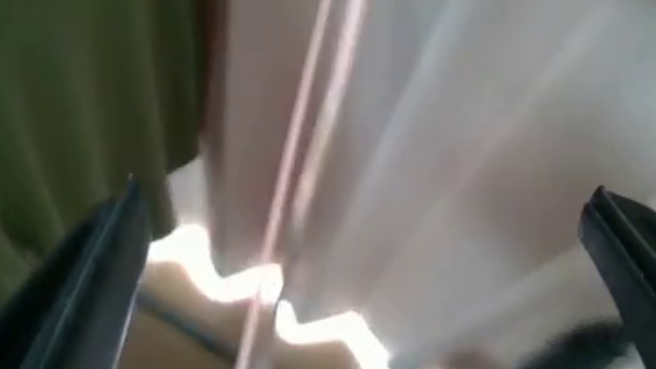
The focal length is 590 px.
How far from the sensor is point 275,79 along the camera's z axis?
1.761ft

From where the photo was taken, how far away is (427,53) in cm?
45.0

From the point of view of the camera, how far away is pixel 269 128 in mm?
596

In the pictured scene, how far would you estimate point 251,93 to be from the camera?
566 mm

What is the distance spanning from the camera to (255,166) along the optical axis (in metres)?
0.662

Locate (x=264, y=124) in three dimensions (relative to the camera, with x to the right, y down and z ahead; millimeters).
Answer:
(-64, -59, 598)

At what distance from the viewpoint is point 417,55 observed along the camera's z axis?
1.495 ft

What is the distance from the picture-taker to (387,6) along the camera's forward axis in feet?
1.408

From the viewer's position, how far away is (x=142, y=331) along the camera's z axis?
3.138 feet

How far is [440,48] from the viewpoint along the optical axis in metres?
0.441
